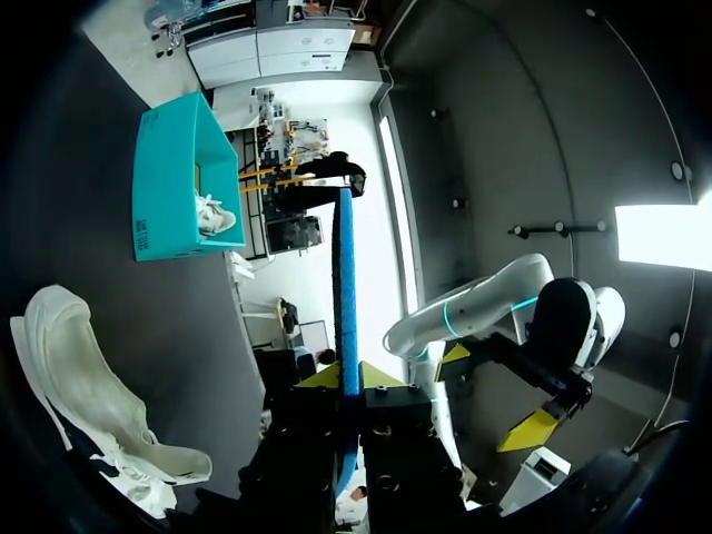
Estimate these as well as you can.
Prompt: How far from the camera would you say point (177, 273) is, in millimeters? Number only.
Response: 428

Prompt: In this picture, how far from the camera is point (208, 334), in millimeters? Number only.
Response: 545

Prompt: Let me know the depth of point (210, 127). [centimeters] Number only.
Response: 39.7

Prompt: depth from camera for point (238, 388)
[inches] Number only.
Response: 25.5

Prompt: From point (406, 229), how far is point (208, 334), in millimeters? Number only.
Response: 2895

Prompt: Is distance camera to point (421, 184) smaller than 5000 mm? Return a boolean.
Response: true

